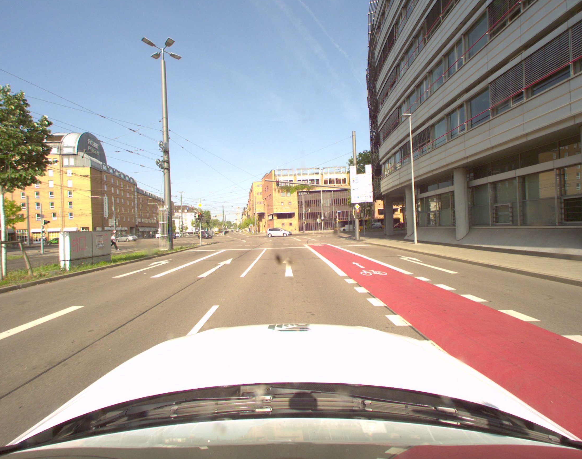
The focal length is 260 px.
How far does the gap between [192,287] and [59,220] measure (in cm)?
8046

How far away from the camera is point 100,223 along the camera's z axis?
69421 mm

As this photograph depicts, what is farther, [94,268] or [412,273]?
[94,268]

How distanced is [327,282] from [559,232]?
9.29 metres

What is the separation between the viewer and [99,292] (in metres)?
6.06

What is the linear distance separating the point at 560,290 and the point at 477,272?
2145 millimetres

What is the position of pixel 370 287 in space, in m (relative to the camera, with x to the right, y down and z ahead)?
(1.96, 1.42, 6.37)

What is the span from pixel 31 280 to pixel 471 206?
748 inches

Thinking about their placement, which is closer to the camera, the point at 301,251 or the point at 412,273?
the point at 412,273

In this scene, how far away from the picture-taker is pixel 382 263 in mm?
10091

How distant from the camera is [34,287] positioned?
6.93 m

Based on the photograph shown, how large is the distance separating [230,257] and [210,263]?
2.19 meters

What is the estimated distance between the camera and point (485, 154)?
11.7 metres

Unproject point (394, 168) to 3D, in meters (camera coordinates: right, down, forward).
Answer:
(8.72, -5.09, 21.78)

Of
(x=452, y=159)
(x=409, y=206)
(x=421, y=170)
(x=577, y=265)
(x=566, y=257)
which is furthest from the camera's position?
(x=409, y=206)

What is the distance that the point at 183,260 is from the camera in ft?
41.8

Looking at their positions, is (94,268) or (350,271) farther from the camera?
(94,268)

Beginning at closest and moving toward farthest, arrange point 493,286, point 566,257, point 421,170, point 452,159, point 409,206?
point 493,286, point 566,257, point 452,159, point 421,170, point 409,206

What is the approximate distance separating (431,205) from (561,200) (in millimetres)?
8940

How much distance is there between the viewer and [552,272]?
23.2ft

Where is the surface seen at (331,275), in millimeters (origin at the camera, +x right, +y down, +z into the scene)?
(1251, 1417, 7998)

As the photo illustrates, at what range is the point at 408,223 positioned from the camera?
66.4ft

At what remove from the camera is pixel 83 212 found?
6438 cm
